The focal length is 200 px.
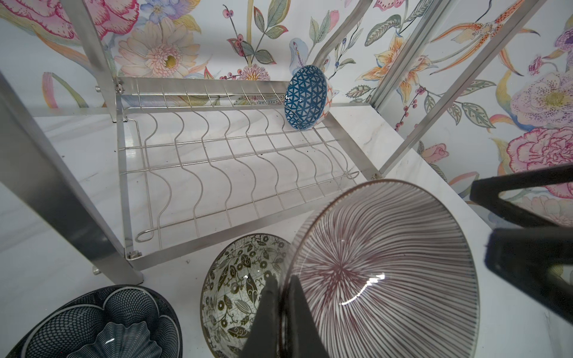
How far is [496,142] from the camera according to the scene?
48.9 centimetres

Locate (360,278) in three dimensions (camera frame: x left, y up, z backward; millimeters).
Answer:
(-53, -68, -139)

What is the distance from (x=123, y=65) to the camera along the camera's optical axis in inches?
13.99

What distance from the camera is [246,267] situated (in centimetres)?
24.7

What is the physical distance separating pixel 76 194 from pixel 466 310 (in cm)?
22.7

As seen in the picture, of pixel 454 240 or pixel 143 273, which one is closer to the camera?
pixel 454 240

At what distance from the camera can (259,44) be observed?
17.33 inches

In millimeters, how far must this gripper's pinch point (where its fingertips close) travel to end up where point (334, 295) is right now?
59

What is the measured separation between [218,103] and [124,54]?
0.559 ft

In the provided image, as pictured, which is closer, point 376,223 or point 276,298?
point 276,298

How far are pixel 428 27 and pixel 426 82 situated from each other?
13.3cm

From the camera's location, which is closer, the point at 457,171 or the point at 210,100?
the point at 210,100

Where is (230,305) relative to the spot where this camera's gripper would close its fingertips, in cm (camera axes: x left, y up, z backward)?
(5.8, -8.6, -12.8)

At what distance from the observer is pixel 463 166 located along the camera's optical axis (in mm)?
553

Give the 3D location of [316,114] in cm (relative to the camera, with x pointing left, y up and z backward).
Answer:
(-6.2, 10.6, -38.1)

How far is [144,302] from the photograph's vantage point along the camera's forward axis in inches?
7.03

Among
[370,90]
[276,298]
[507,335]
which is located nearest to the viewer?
[276,298]

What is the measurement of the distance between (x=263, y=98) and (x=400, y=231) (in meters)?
0.403

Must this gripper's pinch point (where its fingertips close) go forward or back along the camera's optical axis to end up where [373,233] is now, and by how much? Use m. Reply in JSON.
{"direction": "forward", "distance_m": 0.038}

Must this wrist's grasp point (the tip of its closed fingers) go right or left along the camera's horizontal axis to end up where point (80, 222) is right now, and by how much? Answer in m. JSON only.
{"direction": "left", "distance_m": 0.126}

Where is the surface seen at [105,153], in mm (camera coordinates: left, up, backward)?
(270, 29, -304)

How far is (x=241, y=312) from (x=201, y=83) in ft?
1.191

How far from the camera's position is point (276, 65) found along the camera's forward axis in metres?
0.493

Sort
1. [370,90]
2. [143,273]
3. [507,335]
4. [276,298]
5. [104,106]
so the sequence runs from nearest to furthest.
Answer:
1. [276,298]
2. [143,273]
3. [507,335]
4. [104,106]
5. [370,90]

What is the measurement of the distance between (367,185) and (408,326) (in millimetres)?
94

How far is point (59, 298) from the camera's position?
7.85 inches

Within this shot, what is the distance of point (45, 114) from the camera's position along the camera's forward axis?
33.9 centimetres
